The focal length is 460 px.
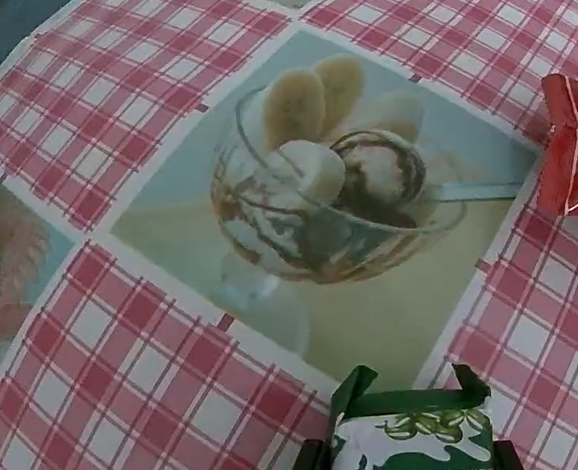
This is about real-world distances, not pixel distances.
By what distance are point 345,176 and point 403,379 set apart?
70mm

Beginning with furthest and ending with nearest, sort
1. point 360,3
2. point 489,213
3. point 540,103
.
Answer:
point 360,3 > point 540,103 > point 489,213

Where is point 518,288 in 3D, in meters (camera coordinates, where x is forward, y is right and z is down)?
(0.135, 0.074, 0.016)

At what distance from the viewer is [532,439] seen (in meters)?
0.114

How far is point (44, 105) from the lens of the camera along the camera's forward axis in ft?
0.595

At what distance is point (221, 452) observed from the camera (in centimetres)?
11.9

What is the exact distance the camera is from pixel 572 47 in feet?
0.603

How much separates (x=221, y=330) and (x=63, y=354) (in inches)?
2.17

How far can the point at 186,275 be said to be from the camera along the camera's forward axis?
14.2 centimetres

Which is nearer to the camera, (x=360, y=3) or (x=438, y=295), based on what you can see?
(x=438, y=295)

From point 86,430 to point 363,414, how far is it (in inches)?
3.39

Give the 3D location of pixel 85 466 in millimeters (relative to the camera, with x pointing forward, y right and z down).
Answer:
(119, -67, 64)

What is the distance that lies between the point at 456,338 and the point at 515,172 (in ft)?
0.225

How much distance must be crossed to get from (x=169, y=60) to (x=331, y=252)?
11.4cm

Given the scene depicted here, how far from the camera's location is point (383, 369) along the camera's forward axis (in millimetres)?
126

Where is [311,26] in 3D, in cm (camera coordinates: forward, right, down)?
(18.9, 0.5, -9.2)

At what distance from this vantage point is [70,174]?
0.536 ft

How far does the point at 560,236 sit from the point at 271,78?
0.405 feet

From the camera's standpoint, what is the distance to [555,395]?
0.119m

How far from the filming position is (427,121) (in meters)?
0.164

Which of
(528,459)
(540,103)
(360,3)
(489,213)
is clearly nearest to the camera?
(528,459)

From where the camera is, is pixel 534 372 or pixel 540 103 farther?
pixel 540 103

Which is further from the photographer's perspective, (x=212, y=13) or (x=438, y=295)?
(x=212, y=13)
